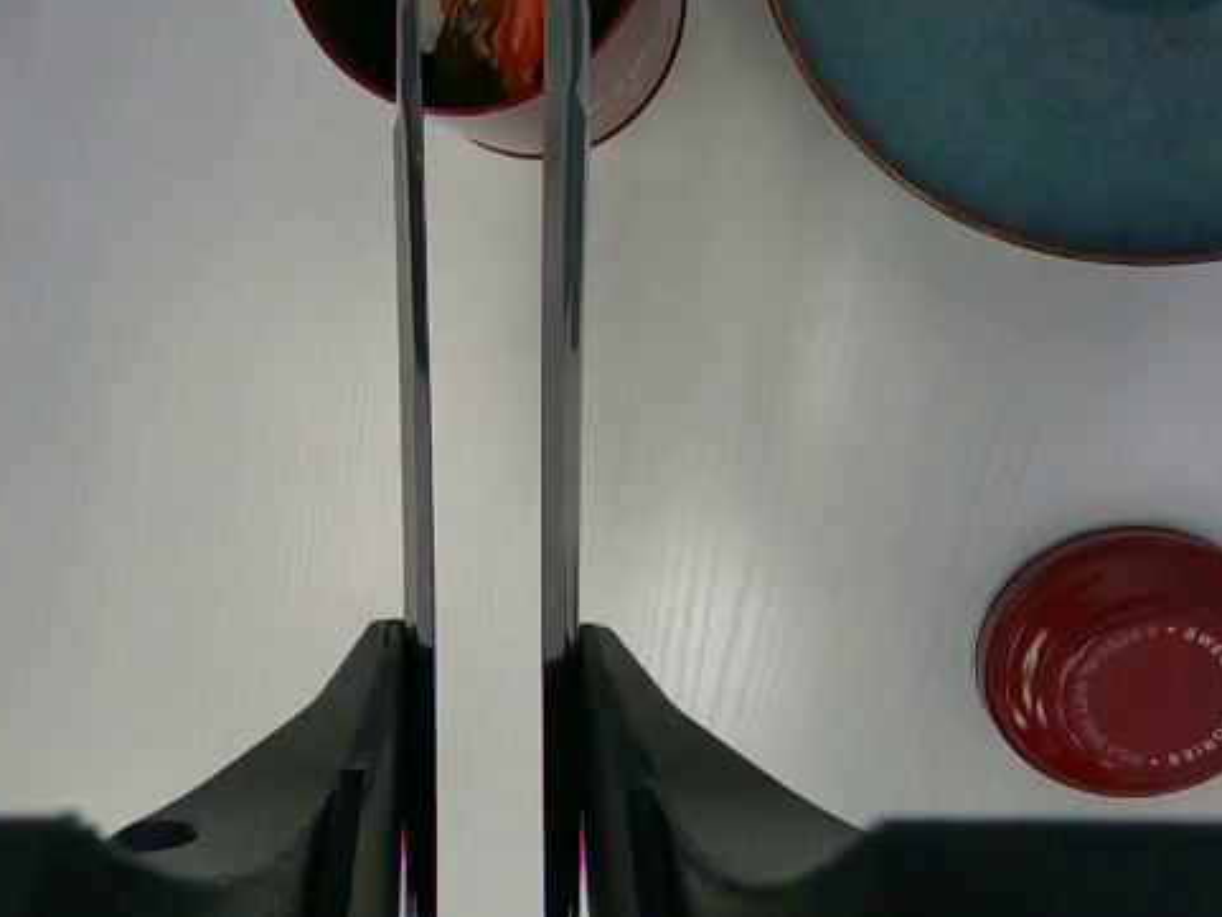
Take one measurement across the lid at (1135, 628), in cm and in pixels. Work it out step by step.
Actual size ~ 7.9 cm
Edge pixels: (1135, 529), (1135, 793)
Apparent size = 793 - 529 = 264 px
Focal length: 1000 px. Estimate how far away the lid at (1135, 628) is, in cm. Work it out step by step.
Depth = focal length * actual size / apparent size = 1000 * 7.9 / 264 = 29.9 cm
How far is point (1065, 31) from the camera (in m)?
0.26
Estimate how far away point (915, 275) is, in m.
0.29
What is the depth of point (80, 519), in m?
0.38
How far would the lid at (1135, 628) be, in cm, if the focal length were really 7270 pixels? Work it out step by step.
Depth = focal length * actual size / apparent size = 7270 * 7.9 / 264 = 217.5 cm
